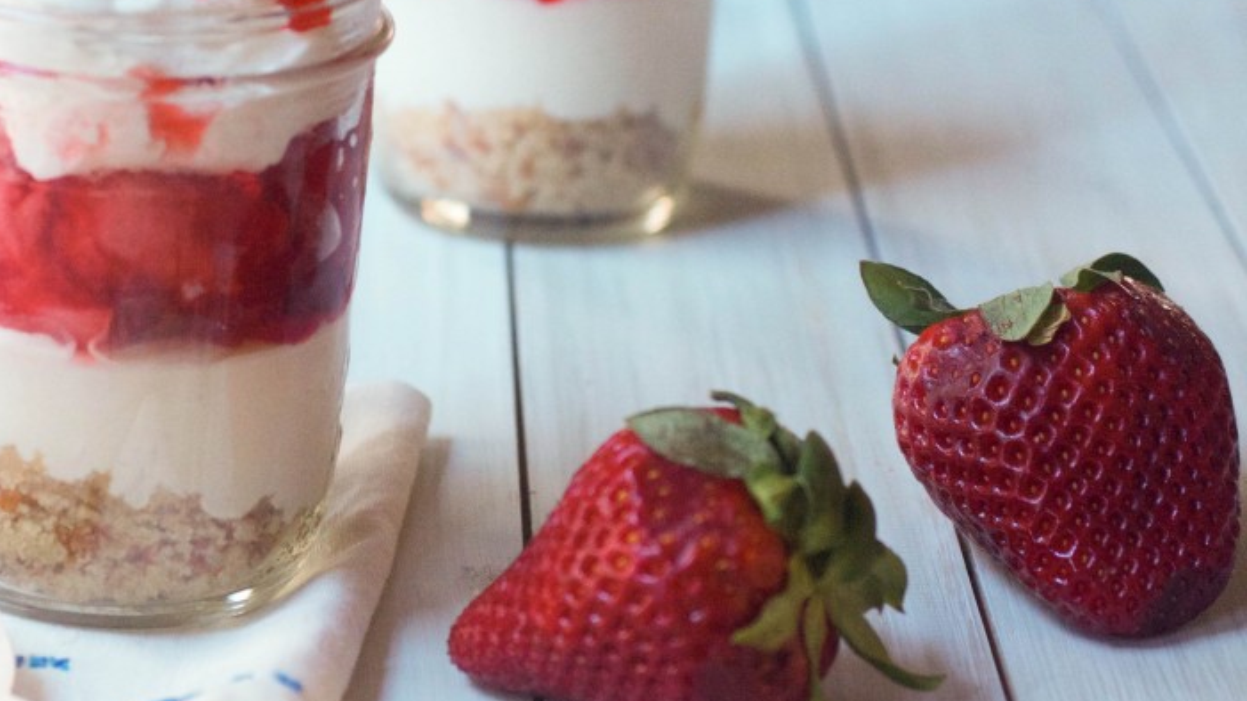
The direct distance between the whole red strawberry at (691, 580) and the spot at pixel (1107, 641) works out to 8.6cm.
In camera coordinates, the red strawberry sauce at (128, 239) has a depth of 45.9cm.
Ranking the spot at pixel (362, 438) and the whole red strawberry at (691, 580) by depth, the farther comes out as the spot at pixel (362, 438).
Measured from the camera, the whipped cream layer at (127, 29) is 44.9cm away.
